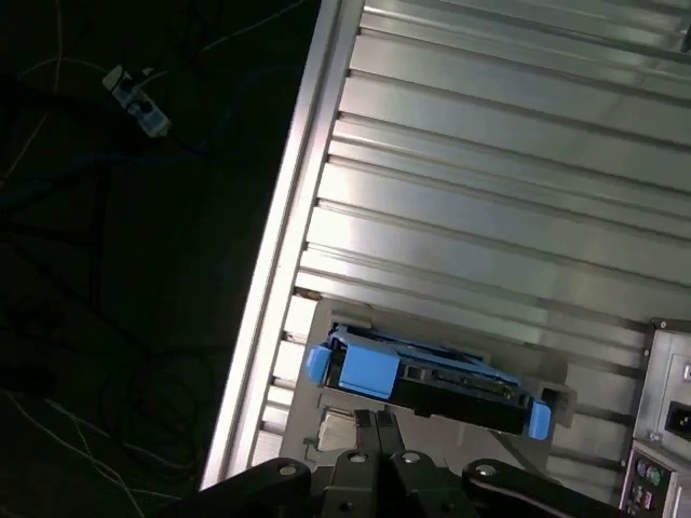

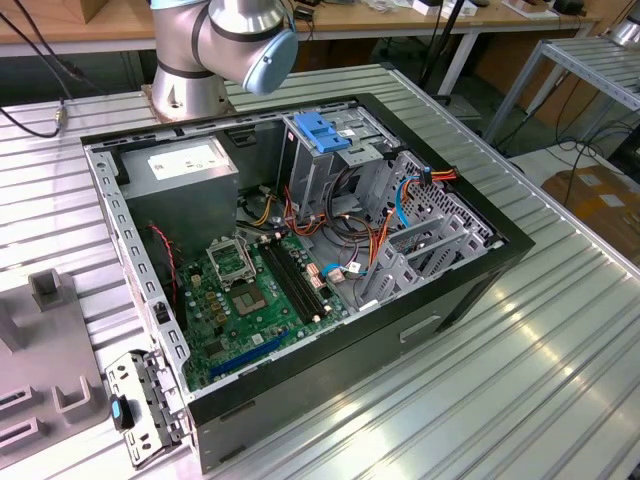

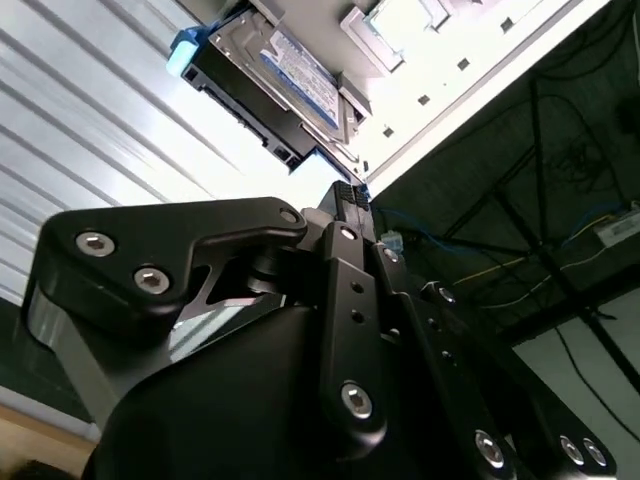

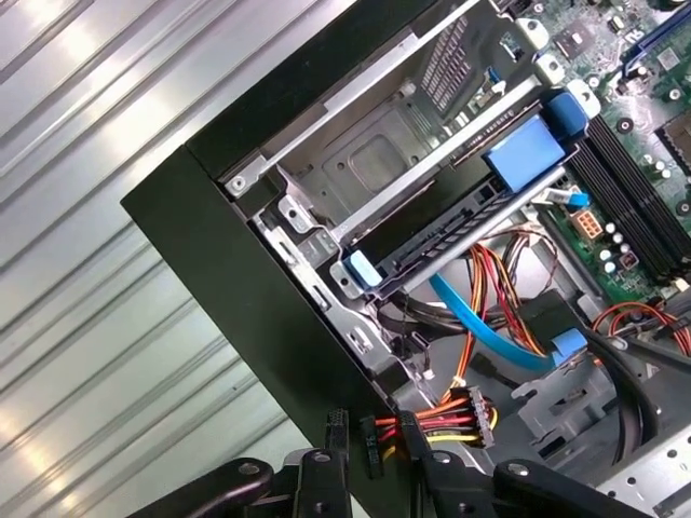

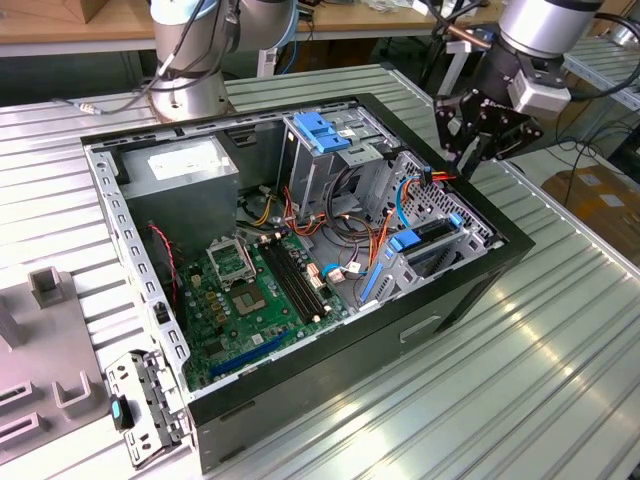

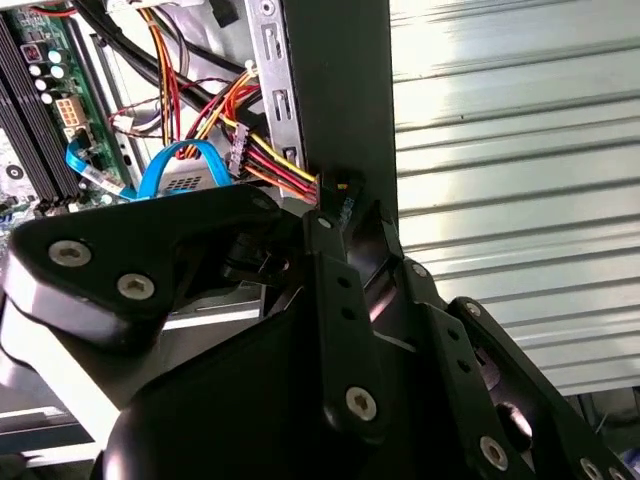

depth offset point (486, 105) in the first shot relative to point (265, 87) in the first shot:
-843 mm
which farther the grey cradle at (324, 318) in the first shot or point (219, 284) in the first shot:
point (219, 284) in the first shot
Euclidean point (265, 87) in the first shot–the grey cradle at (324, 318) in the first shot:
1041 mm
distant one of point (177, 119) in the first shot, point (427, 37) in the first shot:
point (177, 119) in the first shot
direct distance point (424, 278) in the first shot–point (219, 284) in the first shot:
930 mm
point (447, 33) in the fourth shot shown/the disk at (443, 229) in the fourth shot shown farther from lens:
point (447, 33) in the fourth shot shown
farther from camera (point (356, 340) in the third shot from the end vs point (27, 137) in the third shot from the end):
point (27, 137) in the third shot from the end
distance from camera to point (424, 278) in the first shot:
368 mm
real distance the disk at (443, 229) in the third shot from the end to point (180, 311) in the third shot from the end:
250 mm
